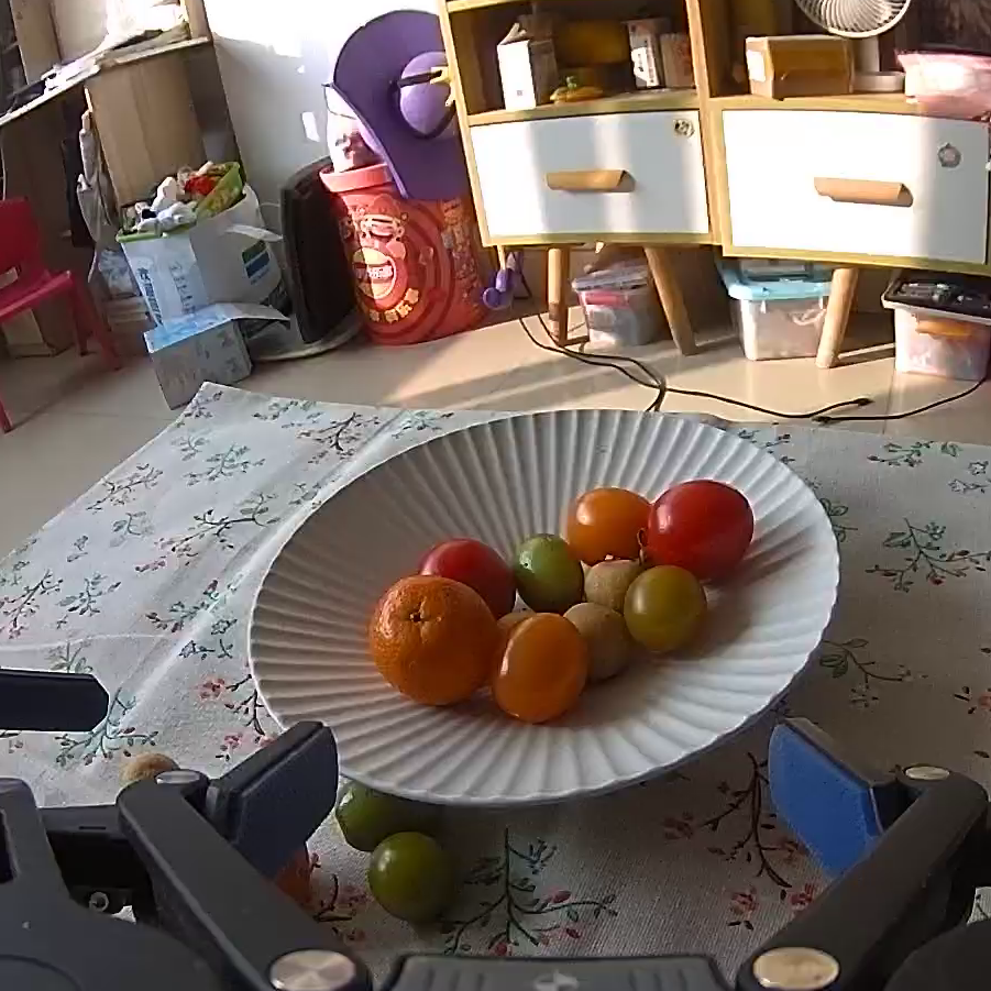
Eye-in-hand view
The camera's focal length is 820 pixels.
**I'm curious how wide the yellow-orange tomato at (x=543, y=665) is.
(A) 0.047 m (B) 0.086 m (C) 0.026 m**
C

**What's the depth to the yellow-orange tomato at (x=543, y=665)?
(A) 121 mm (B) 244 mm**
B

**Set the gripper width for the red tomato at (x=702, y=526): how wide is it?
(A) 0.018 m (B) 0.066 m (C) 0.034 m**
C

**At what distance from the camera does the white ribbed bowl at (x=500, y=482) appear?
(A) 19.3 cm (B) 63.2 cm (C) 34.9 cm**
C

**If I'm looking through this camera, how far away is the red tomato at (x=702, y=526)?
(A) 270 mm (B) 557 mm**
A

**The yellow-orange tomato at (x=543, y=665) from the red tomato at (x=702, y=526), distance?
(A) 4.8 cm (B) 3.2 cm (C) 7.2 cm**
C

